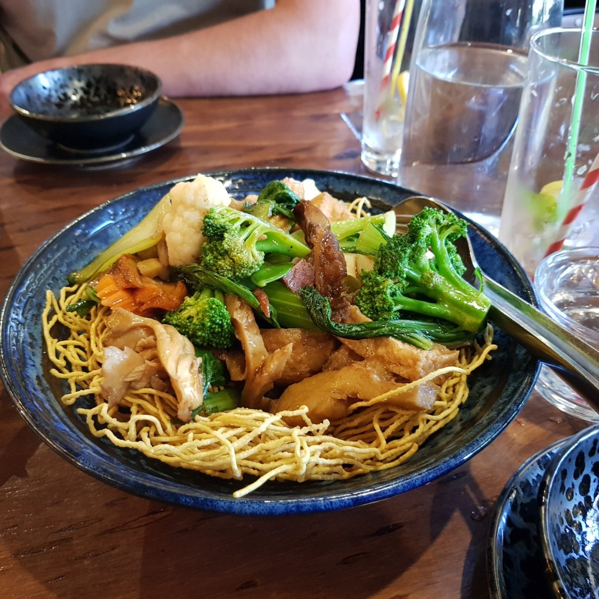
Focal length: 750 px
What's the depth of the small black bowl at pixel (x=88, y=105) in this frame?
626mm
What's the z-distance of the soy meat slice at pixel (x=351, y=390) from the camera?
342mm
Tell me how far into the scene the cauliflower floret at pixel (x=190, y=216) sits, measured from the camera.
376mm
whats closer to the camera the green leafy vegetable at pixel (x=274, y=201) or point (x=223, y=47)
the green leafy vegetable at pixel (x=274, y=201)
